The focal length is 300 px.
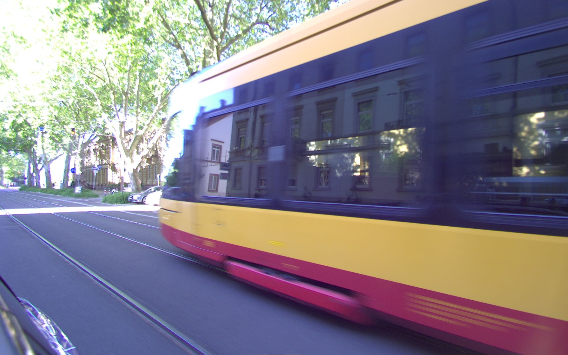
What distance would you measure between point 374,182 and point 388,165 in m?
0.18

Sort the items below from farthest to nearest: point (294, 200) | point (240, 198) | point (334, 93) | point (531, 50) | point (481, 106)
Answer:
point (481, 106), point (240, 198), point (294, 200), point (334, 93), point (531, 50)

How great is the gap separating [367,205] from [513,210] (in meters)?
1.04

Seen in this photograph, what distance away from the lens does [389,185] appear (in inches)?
99.1

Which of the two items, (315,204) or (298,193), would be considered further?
(298,193)

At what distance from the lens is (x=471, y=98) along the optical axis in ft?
13.1

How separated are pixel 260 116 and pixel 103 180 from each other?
6722 cm

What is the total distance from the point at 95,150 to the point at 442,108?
74.6 metres

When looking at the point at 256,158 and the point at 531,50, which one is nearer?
the point at 531,50

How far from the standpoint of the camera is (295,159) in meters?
3.51

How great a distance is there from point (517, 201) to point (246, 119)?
118 inches

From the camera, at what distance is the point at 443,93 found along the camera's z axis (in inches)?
161

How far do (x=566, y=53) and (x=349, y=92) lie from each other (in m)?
1.49

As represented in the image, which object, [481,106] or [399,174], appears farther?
[481,106]

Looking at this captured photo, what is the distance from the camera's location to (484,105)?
13.4 ft

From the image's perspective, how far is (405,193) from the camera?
252 cm

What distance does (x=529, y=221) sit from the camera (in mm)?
1889

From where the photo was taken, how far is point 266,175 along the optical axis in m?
4.45

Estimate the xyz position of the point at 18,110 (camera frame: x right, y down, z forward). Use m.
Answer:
(-27.77, -6.85, 31.37)

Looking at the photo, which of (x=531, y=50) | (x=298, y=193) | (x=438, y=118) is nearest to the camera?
(x=531, y=50)

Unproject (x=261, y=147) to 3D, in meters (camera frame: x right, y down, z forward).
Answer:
(-0.27, -0.42, 4.38)

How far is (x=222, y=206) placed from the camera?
13.4ft

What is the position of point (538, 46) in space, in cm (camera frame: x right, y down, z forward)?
(169, -82, 192)
